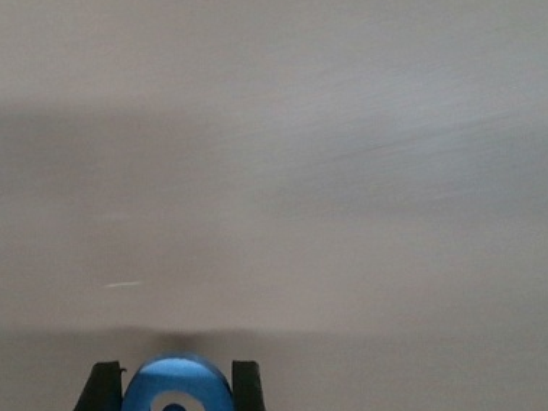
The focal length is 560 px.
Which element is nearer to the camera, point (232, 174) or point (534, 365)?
point (232, 174)

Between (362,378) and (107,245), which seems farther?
(362,378)

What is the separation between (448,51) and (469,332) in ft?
0.314

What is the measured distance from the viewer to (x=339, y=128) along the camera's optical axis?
0.609 ft

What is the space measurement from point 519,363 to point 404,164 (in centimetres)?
8.3

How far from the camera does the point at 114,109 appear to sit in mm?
172

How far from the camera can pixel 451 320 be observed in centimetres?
20.1

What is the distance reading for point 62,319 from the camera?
17.6cm

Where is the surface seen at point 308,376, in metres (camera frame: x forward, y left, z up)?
(0.193, -0.011, -0.058)

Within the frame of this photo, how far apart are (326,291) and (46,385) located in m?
0.097

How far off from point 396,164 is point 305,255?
0.140 ft

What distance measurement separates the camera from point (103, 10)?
0.168 m

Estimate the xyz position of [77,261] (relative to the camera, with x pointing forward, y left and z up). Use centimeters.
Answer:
(17.5, 6.3, -1.8)

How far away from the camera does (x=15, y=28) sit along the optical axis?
6.44 inches

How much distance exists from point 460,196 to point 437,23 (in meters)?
0.058

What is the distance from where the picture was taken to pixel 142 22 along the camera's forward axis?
6.71 inches

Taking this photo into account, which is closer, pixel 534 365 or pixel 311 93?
pixel 311 93

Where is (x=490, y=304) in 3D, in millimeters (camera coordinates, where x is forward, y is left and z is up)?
(203, -74, -34)

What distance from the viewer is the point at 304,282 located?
0.621ft

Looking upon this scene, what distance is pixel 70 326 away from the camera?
0.579 feet

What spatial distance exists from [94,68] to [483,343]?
16.1 centimetres
